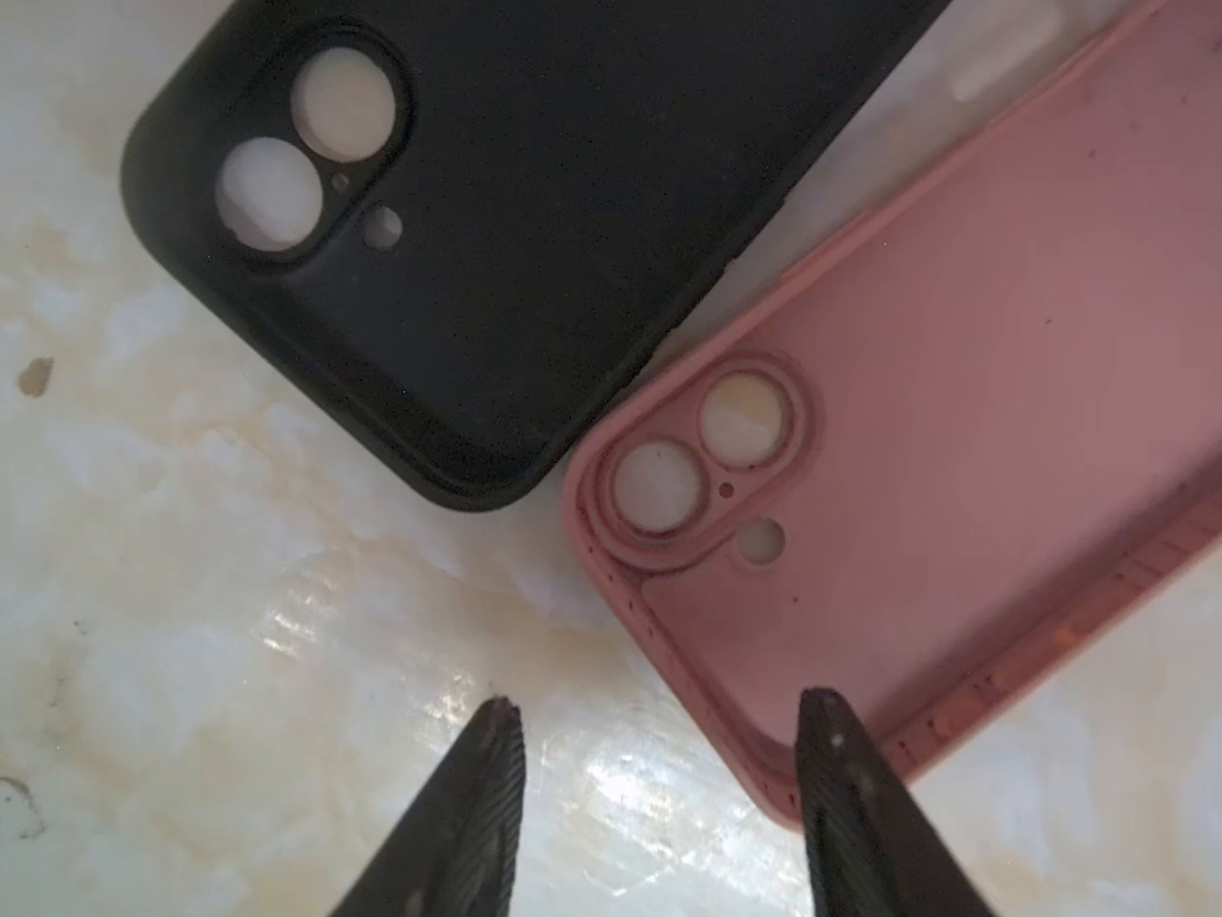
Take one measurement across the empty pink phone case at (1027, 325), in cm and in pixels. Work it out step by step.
Physical size ~ 7.7 cm
Edge pixels: (914, 176), (1202, 554)
Apparent size = sqrt((1202 - 914)**2 + (554 - 176)**2) = 475 px
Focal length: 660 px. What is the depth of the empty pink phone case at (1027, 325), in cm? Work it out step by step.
Depth = focal length * physical size / apparent size = 660 * 7.7 / 475 = 10.7 cm
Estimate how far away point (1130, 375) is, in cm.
11.3
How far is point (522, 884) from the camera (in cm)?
11.6
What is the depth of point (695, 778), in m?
0.116
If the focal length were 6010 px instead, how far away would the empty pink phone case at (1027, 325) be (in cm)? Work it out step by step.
Depth = focal length * physical size / apparent size = 6010 * 7.7 / 475 = 97.4 cm
